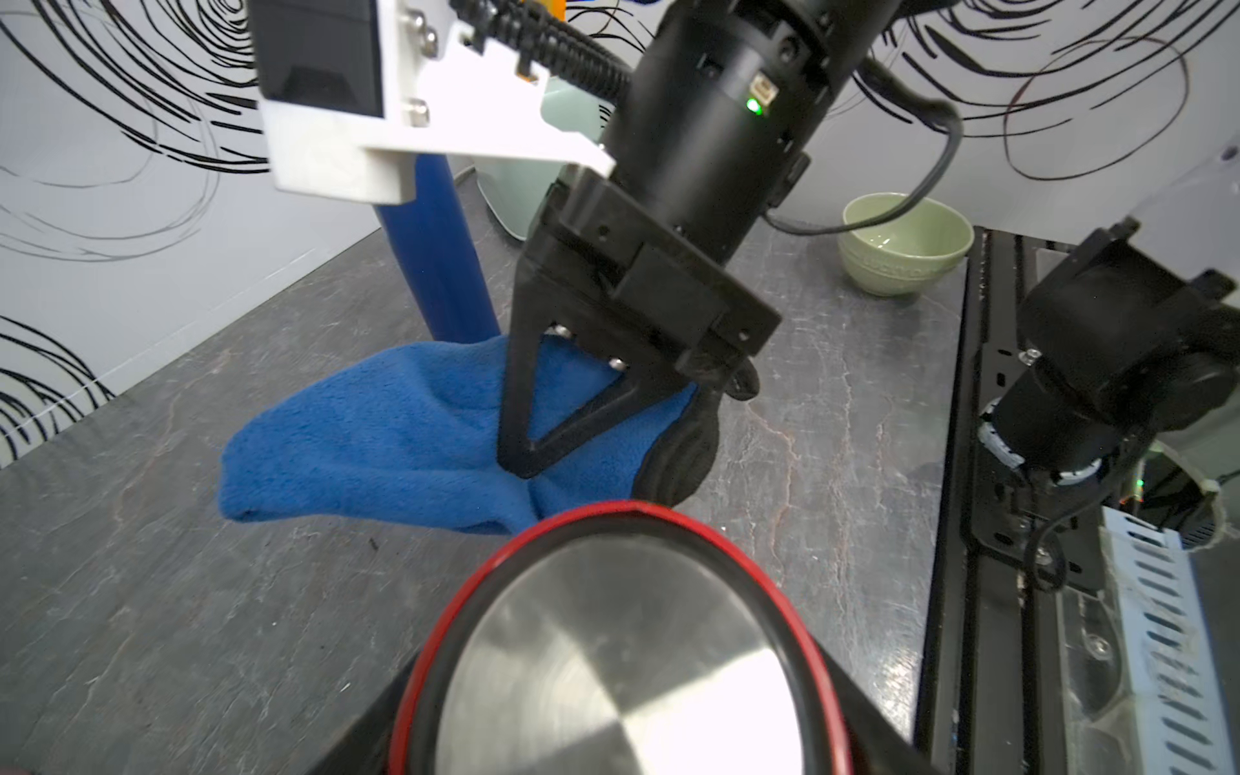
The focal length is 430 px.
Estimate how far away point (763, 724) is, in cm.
6.2
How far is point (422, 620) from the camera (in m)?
0.284
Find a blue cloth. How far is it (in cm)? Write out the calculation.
Pixel: (376, 445)
Edge pixels: (451, 528), (459, 344)
Size in the image = sqrt((459 - 451)^2 + (528 - 344)^2) = 184 px
Real size: about 6.2 cm
Distance = focal length * real size / size in the image = 430 * 6.2 / 184 = 14.5 cm
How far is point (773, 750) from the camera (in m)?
0.061
